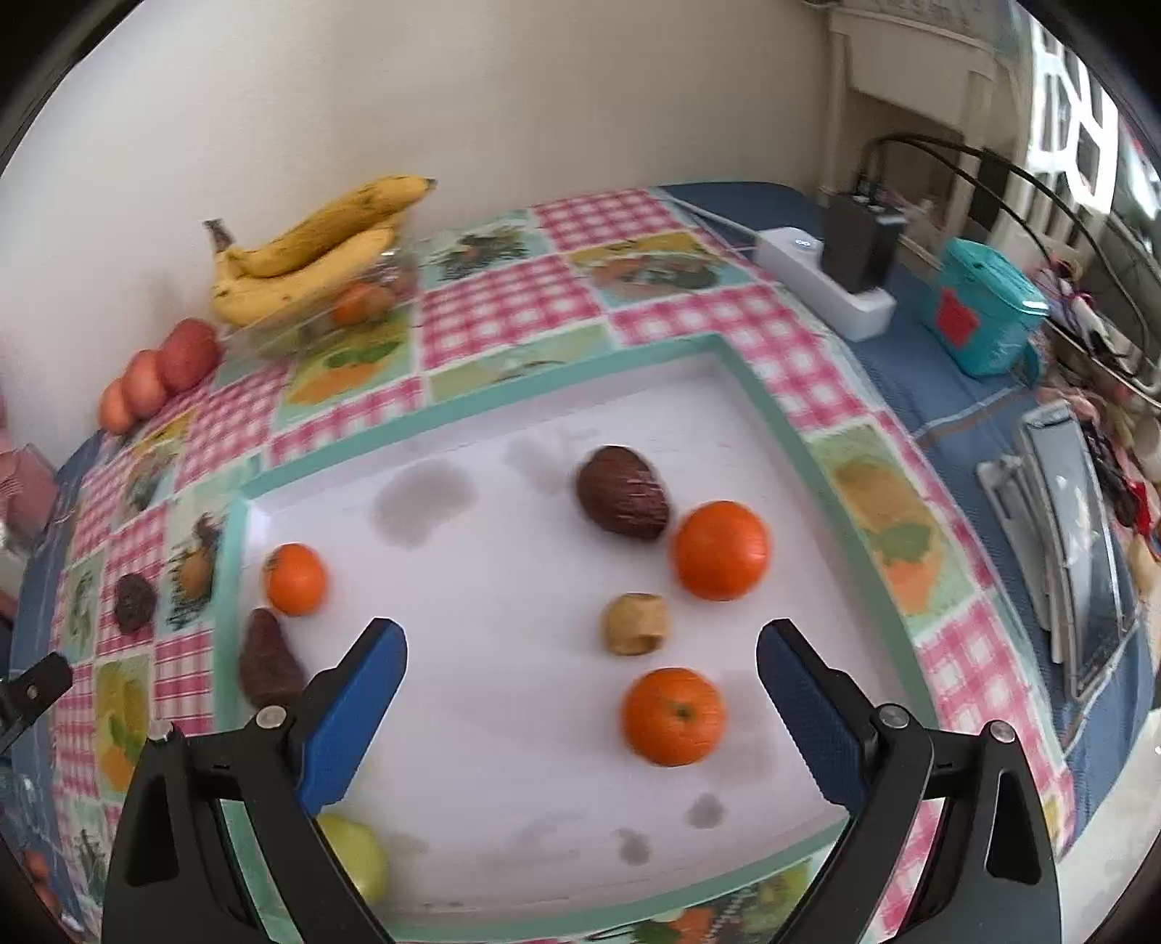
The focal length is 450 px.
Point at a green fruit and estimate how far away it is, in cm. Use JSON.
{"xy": [356, 847], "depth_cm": 11.2}
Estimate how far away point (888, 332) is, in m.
0.26
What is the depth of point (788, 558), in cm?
18.1
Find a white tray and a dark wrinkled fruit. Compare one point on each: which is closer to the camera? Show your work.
White tray: pixel (517, 818), depth ≈ 13.9 cm
Dark wrinkled fruit: pixel (618, 489), depth ≈ 17.9 cm
Compare the depths: 13.9 < 17.9
Closer to the camera: white tray
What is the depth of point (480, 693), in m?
0.17
